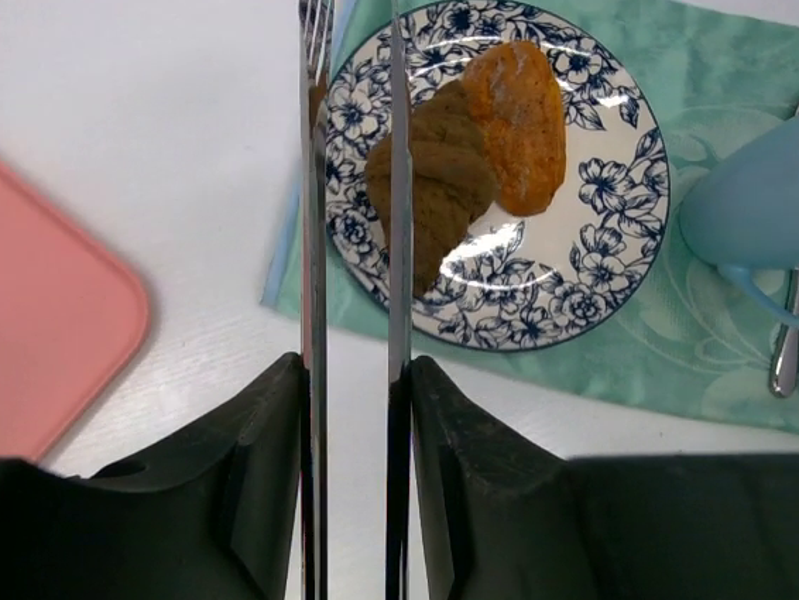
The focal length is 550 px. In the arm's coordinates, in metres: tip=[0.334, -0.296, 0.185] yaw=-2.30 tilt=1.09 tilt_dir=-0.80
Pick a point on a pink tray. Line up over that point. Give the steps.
Pink tray: at (35, 316)
Spot straight below the gripper: (328, 389)
Gap right in the picture ≈ -0.158 m
Gap up in the picture ≈ 0.037 m
Picture right, in the arm's axes = (cos(yaw), sin(yaw)) = (cos(-2.30), sin(-2.30)) = (-0.666, -0.746)
Picture up, in the arm's axes = (-sin(yaw), cos(yaw)) = (0.746, -0.666)
Move = gap right × picture right + gap up × picture up = -0.158 × (-0.666, -0.746) + 0.037 × (0.746, -0.666) = (0.133, 0.093) m
Target = tip + move = (0.334, -0.296) + (0.133, 0.093) = (0.467, -0.203) m
Distance to move = √(0.133² + 0.093²) = 0.162 m
Lined up before the move (within 0.02 m)? 0.162 ≥ 0.02, so no
